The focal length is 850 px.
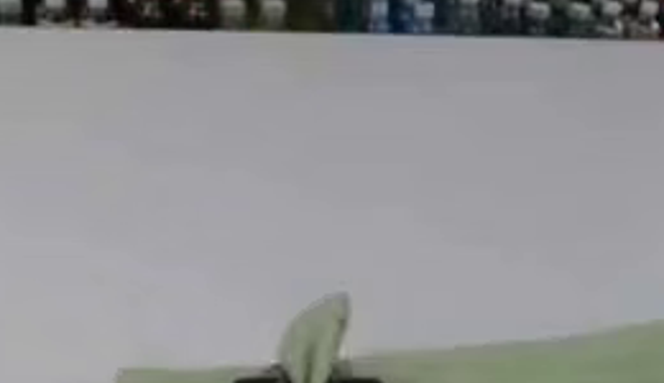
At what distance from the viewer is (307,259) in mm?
340

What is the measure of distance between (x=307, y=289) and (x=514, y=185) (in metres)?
0.145

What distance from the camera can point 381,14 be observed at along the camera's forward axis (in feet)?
4.793

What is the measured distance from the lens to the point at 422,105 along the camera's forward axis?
0.497 meters

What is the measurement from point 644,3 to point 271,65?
126.0 centimetres

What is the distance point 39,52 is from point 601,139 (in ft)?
1.093

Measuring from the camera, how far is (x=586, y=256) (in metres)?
0.371

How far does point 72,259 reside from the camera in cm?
31.8

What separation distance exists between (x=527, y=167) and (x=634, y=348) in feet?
0.510

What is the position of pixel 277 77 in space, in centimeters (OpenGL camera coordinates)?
(-3.4, 6.8, -50.7)

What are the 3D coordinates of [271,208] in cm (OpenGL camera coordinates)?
(-2.7, -0.7, -37.1)

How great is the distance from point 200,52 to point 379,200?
0.199 m

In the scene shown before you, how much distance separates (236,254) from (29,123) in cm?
15.1

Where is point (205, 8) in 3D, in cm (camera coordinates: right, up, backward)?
(-21.0, 29.9, -137.0)

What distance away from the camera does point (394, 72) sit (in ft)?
1.768

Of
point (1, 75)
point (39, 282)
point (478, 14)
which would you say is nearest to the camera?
point (39, 282)

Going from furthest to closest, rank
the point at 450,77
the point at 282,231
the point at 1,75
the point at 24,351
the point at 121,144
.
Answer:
1. the point at 450,77
2. the point at 1,75
3. the point at 121,144
4. the point at 282,231
5. the point at 24,351

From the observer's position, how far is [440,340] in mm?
305

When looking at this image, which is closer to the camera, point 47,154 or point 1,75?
point 47,154

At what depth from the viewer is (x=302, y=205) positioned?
14.85 inches

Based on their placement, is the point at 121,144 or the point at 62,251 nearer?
the point at 62,251

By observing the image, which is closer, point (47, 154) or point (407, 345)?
point (407, 345)

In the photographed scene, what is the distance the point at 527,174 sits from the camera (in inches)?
17.11
